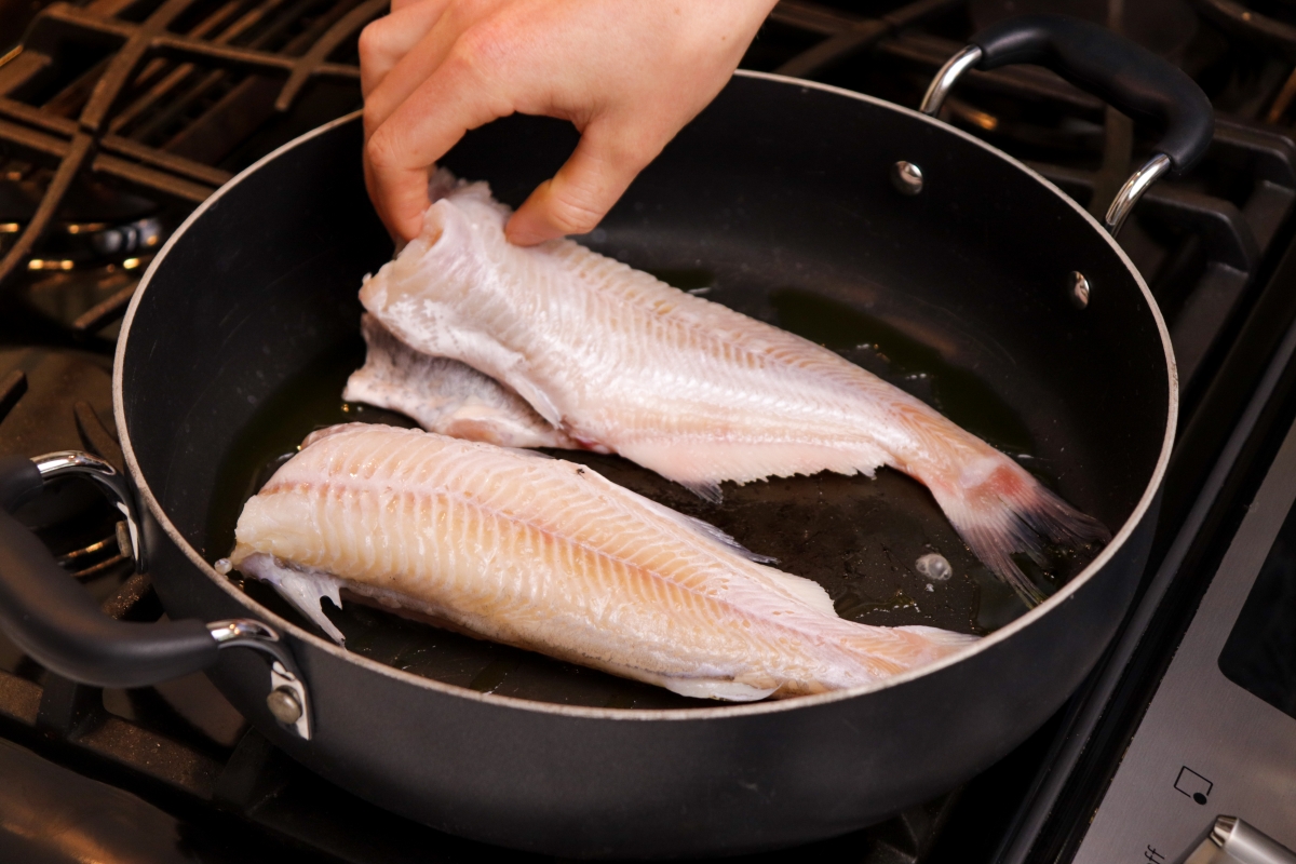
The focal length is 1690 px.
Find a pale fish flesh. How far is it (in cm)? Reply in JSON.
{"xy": [553, 569], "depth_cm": 51.5}
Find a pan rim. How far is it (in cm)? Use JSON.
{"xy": [657, 715], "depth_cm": 41.3}
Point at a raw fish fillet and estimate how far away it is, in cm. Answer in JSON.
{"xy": [692, 378], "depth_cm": 59.0}
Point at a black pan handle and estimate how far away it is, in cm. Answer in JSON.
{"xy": [1101, 79], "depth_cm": 55.9}
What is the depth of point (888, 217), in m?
0.63
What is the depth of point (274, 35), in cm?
68.3
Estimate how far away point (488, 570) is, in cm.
51.3
